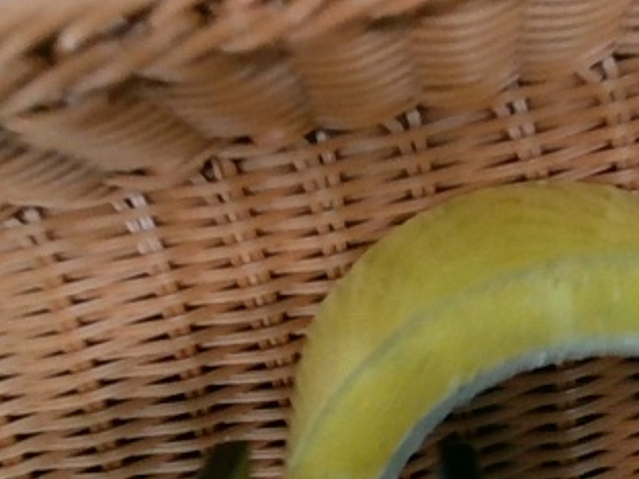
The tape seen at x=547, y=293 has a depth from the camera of 12.3 centimeters.
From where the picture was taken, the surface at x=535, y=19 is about 13.3 centimeters away.
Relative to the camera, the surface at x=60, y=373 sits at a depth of 18.9 centimeters.
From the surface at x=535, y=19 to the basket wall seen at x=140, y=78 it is 6.7 centimeters.
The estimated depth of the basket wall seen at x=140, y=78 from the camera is 11.7 centimeters.
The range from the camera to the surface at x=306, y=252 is 17.9 centimeters.
